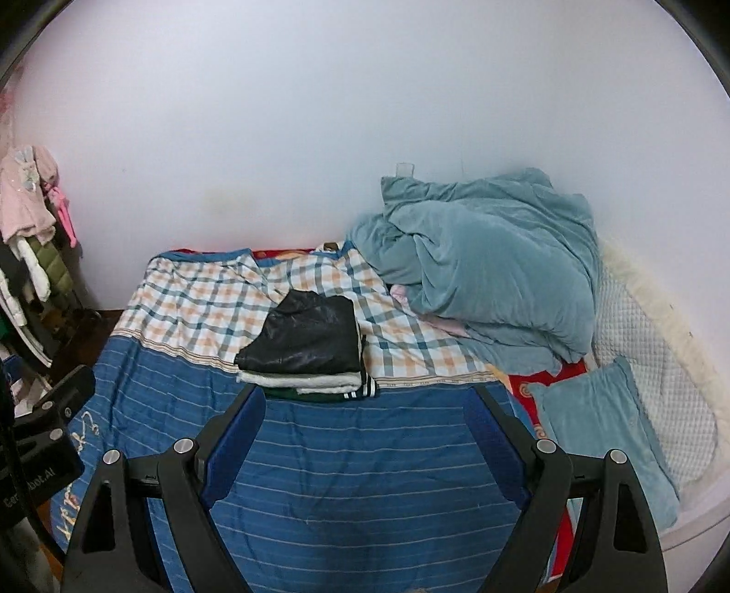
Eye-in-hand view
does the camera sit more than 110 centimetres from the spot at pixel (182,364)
no
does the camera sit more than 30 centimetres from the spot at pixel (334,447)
yes
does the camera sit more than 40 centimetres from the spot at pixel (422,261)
yes
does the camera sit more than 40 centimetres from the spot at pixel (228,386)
yes
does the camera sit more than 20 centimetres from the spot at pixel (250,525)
yes
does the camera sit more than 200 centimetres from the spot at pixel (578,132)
no
